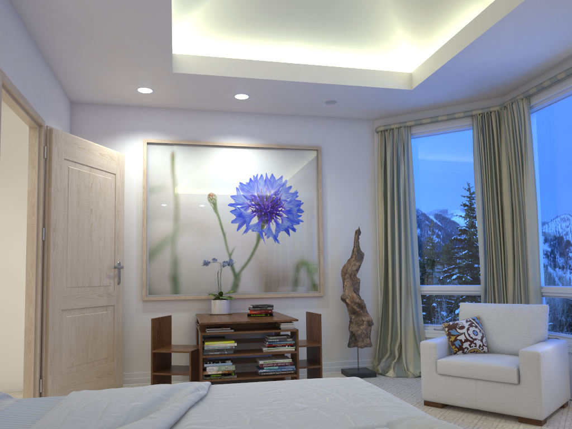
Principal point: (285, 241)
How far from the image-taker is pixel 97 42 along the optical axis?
3.29m

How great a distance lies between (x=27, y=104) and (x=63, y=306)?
1405 millimetres

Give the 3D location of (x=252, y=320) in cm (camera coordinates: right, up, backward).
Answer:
(-25, -60, -371)

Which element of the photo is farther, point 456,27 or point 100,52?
point 456,27

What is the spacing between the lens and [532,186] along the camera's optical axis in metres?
4.01

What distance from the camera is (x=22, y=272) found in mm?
4220

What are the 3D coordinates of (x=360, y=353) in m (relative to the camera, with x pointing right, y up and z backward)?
(0.73, -1.09, -4.82)

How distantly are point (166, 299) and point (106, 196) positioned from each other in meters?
1.03

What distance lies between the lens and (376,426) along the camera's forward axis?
4.01ft

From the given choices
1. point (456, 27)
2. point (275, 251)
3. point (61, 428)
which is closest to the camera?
point (61, 428)

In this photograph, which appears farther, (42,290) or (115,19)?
(42,290)

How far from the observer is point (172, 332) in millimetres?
4456

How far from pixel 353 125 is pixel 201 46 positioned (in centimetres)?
176

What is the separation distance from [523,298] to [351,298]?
144 centimetres

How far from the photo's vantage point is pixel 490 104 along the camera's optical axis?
4462mm

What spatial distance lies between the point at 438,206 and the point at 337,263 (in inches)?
43.4

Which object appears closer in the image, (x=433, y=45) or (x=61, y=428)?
(x=61, y=428)

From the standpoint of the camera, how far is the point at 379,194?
16.1 ft

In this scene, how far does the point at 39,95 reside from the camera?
11.1 ft

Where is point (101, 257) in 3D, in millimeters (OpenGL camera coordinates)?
(-1490, -135, -3991)

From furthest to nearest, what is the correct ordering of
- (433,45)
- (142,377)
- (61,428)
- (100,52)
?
(142,377) > (433,45) > (100,52) > (61,428)

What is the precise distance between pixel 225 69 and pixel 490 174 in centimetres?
245

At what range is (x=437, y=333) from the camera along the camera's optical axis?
15.0ft
